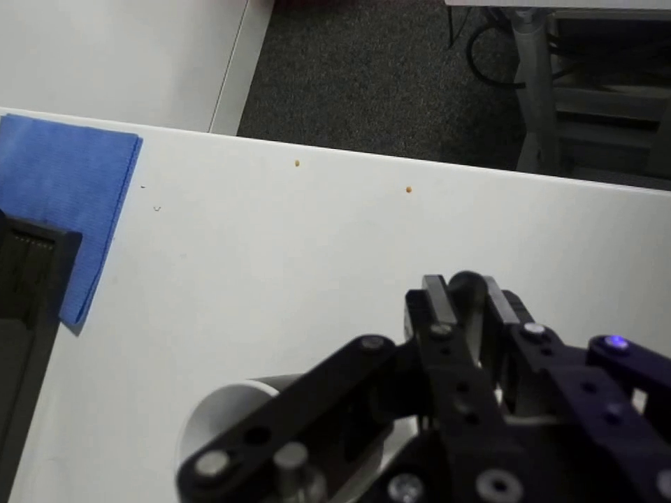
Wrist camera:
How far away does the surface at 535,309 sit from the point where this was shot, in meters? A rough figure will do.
0.29 meters

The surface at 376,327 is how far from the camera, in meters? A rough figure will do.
0.33 meters

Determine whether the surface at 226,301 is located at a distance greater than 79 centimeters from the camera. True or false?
false

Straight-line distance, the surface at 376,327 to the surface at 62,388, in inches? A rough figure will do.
13 inches

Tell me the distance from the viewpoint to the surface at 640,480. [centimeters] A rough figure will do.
7 centimeters

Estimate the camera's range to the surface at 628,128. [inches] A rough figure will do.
38 inches

